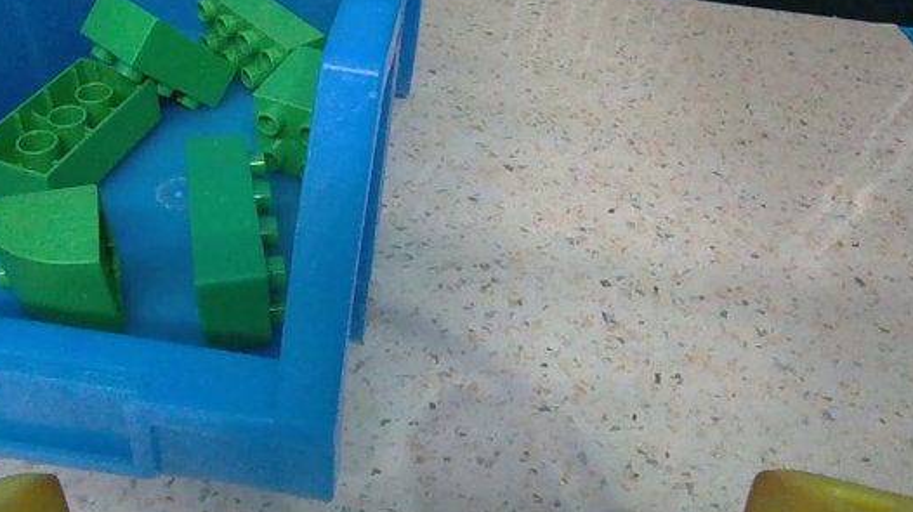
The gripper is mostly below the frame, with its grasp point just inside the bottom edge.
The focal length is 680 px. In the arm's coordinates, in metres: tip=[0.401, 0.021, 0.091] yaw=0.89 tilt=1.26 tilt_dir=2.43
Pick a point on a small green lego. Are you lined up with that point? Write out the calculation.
Small green lego: at (240, 280)
Spot straight below the gripper: below the picture
Gap right in the picture ≈ -0.038 m
Gap up in the picture ≈ 0.082 m
Picture right, in the arm's axes = (cos(yaw), sin(yaw)) = (cos(0.89), sin(0.89)) = (0.629, 0.777)
Picture up, in the arm's axes = (-sin(yaw), cos(yaw)) = (-0.777, 0.629)
Move = gap right × picture right + gap up × picture up = -0.038 × (0.629, 0.777) + 0.082 × (-0.777, 0.629) = (-0.088, 0.022) m
Goal = tip + move = (0.401, 0.021) + (-0.088, 0.022) = (0.313, 0.043) m
Length of the move = √((-0.088)² + 0.022²) = 0.091 m
Lined up (within 0.02 m)? 0.091 ≥ 0.02, so no
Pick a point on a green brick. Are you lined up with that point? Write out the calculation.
Green brick: at (143, 45)
Spot straight below the gripper: below the picture
Gap right in the picture ≈ -0.086 m
Gap up in the picture ≈ 0.176 m
Picture right, in the arm's axes = (cos(yaw), sin(yaw)) = (cos(0.89), sin(0.89)) = (0.629, 0.777)
Picture up, in the arm's axes = (-sin(yaw), cos(yaw)) = (-0.777, 0.629)
Move = gap right × picture right + gap up × picture up = -0.086 × (0.629, 0.777) + 0.176 × (-0.777, 0.629) = (-0.191, 0.044) m
Goal = tip + move = (0.401, 0.021) + (-0.191, 0.044) = (0.210, 0.065) m
Length of the move = √((-0.191)² + 0.044²) = 0.196 m
Lined up (within 0.02 m)? 0.196 ≥ 0.02, so no
